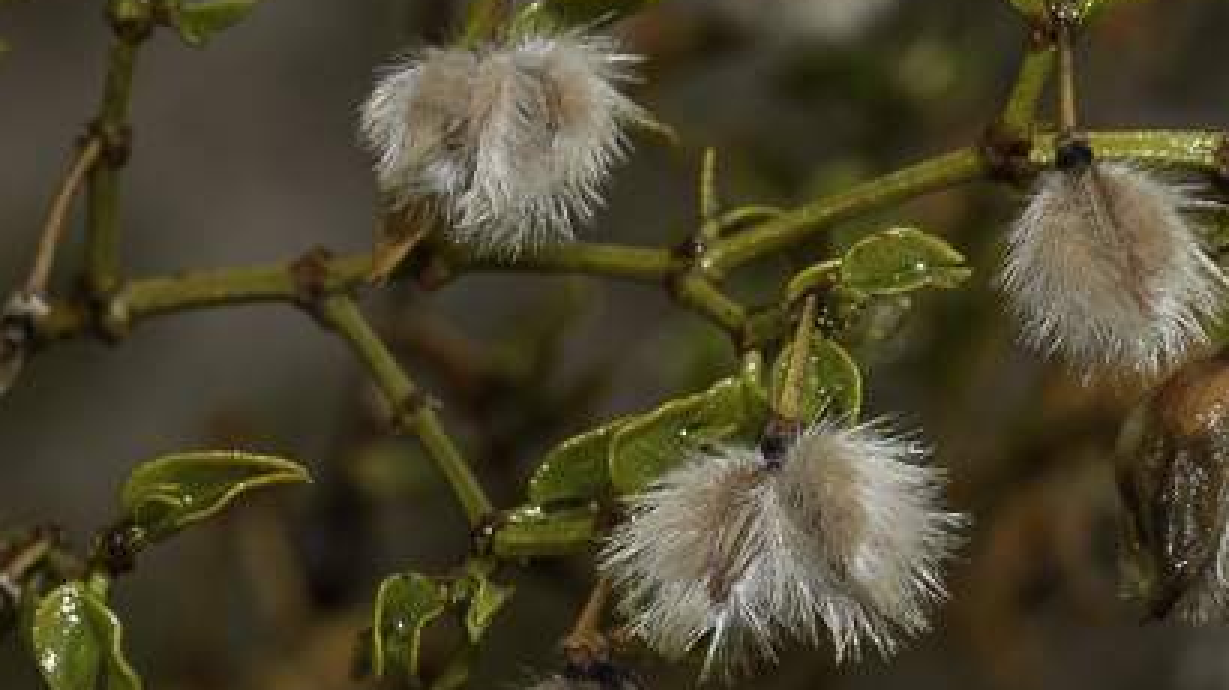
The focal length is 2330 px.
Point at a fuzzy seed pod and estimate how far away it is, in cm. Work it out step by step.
Location: (789, 547)
Edge pixels: (613, 577), (960, 517)
Size in the image = √((960 − 613)² + (577 − 517)²) = 352 px
Physical size ≈ 1.1 cm
Depth = focal length × physical size ÷ size in the image = 2330 × 1.1 ÷ 352 = 7.3 cm
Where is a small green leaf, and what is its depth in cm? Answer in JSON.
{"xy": [199, 487], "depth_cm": 7.6}
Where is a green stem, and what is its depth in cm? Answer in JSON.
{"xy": [409, 406], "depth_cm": 7.5}
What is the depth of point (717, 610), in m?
0.07
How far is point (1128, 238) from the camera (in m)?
0.07
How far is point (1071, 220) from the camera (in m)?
0.07
